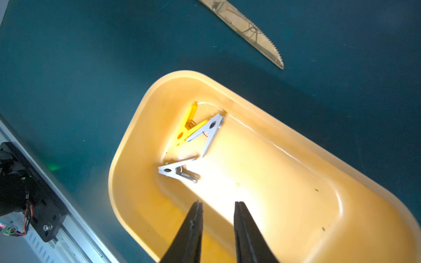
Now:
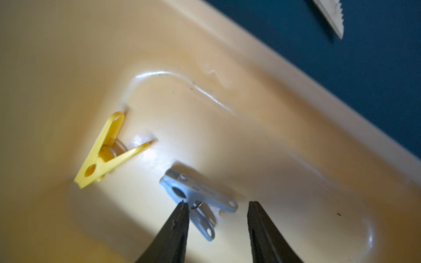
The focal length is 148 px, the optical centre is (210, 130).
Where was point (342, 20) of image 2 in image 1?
[281, 60]
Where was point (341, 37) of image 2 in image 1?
[282, 68]
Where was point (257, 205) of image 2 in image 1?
on the gripper
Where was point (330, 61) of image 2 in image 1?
[279, 83]
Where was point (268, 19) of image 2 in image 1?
[239, 69]
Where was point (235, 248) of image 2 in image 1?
hidden
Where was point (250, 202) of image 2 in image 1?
on the gripper
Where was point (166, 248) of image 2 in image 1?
on the gripper
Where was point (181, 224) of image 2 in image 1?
on the gripper
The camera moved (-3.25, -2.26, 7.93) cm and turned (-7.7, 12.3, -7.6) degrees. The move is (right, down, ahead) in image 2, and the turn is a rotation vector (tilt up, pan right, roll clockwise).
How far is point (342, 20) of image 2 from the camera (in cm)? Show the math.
In image 1: (281, 60)
Lens distortion: small, but non-square pixels can throw off triangulation
Depth: about 10.0 cm
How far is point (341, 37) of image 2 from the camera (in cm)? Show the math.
In image 1: (282, 68)
Lens distortion: small, but non-square pixels can throw off triangulation
Depth: about 10.2 cm
